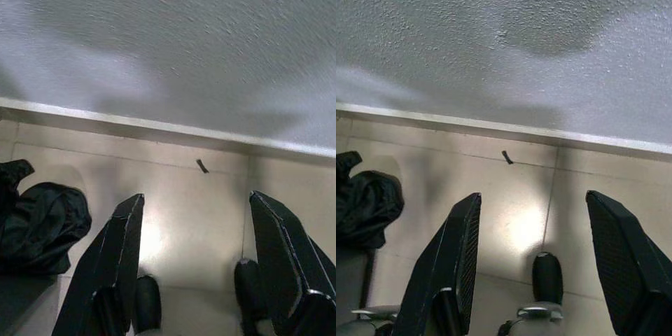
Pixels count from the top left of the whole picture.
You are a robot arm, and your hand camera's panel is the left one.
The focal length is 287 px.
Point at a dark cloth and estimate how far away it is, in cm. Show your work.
Pixel: (12, 223)
Edge pixels: (13, 160), (13, 273)
Size in the image = 273 - 160 = 113 px
Real size ~ 24.4 cm
Distance from the camera = focal length * real size / size in the image = 287 * 24.4 / 113 = 62.0 cm
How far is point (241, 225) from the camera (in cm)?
70.8
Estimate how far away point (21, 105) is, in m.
0.580
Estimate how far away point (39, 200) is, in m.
0.601
